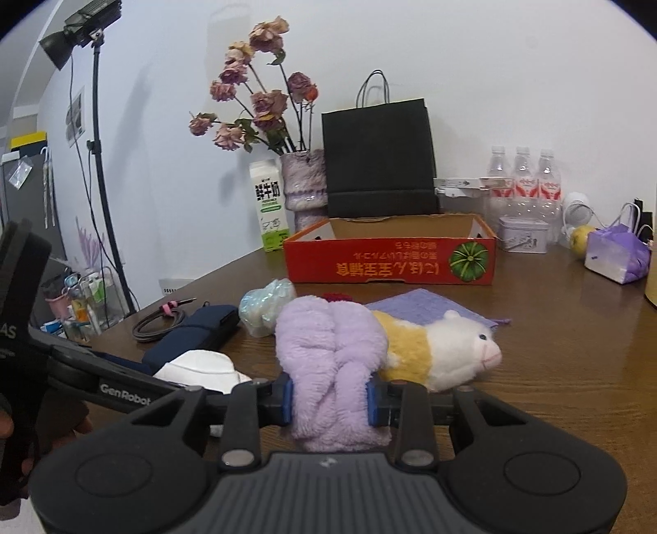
(1) Is the surface at 184,193 located more distant from the camera compared to the surface at 556,263? (yes/no)
Solution: Yes.
(2) Can you tell how far the surface at 212,355 is from the camera, in centimetres? Reply in plain English.
Solution: Seen from the camera, the surface at 212,355 lies at a depth of 26.5 centimeters.
(3) Need to know if the surface at 160,148 is further from the camera than the surface at 445,157. (yes/no)
Solution: Yes.
